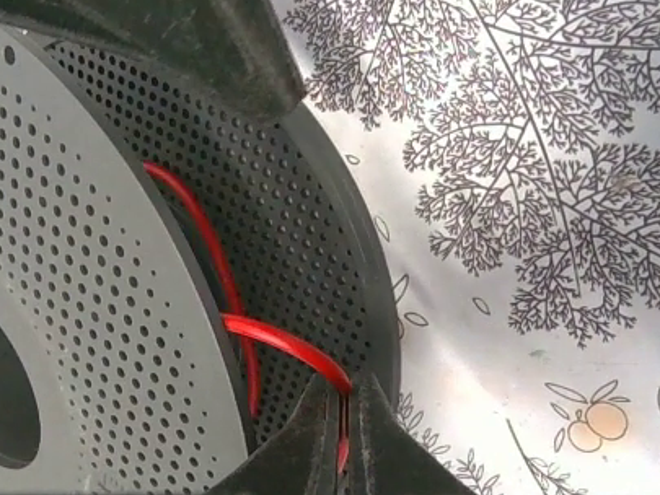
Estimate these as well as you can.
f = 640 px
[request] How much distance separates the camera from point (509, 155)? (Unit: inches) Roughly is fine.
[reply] 6 inches
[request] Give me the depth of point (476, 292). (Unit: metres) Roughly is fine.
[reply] 0.16 metres
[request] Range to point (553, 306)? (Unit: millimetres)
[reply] 151 millimetres
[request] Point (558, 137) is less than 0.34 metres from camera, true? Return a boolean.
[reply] true
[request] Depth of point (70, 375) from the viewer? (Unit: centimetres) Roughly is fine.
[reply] 15 centimetres
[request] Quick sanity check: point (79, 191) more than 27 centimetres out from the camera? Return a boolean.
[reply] false
